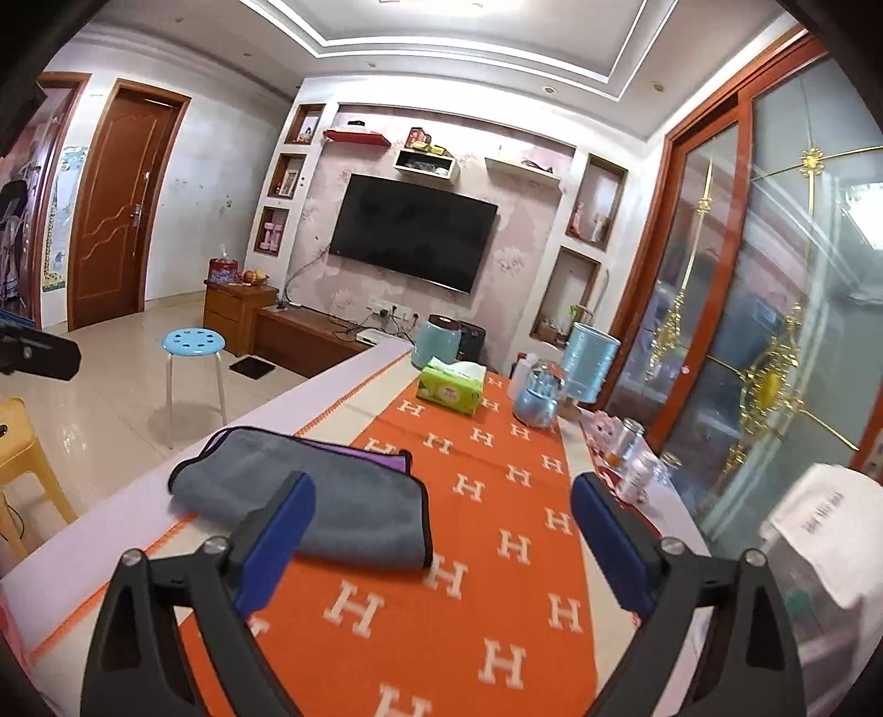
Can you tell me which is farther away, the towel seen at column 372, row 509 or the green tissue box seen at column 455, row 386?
green tissue box
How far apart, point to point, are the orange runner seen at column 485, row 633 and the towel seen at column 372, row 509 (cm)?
19.0
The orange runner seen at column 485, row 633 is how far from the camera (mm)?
262
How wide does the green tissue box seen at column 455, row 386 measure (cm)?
13.5
